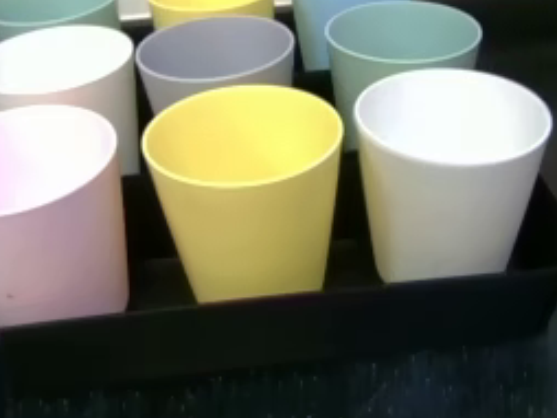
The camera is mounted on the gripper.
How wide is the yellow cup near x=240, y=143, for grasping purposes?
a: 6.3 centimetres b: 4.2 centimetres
a
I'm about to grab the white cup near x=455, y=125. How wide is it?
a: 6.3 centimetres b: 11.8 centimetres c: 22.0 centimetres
a
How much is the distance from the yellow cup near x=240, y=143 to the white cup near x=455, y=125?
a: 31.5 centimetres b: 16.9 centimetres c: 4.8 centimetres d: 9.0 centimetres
d
